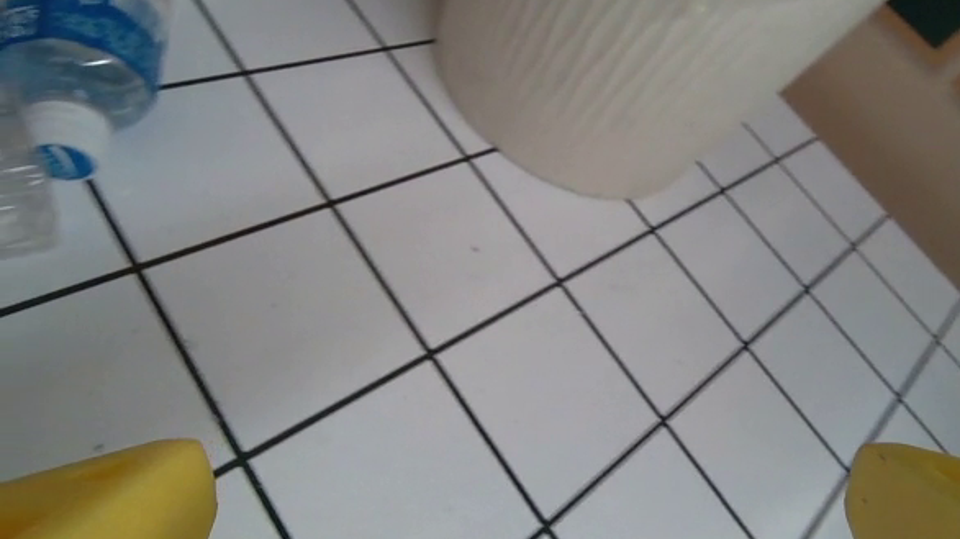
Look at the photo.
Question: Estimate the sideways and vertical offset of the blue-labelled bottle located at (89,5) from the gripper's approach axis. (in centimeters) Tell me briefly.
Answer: Go 19.1cm to the left and 3.9cm up.

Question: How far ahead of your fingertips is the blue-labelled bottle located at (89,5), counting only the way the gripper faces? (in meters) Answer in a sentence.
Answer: Moving straight along its axis, the tool tip reaches the level of the blue-labelled bottle located at (89,5) after 0.225m.

